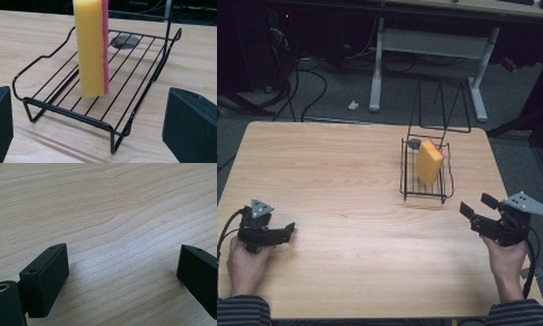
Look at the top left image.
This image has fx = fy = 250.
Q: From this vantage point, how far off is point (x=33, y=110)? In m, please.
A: 0.309m
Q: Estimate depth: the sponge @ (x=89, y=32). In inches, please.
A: 8.9in
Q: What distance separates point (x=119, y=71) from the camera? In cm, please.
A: 37.1cm
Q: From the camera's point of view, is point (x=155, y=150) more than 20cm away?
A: yes
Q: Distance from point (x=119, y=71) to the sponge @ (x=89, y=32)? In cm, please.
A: 15.3cm
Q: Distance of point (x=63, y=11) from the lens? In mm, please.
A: 1721mm
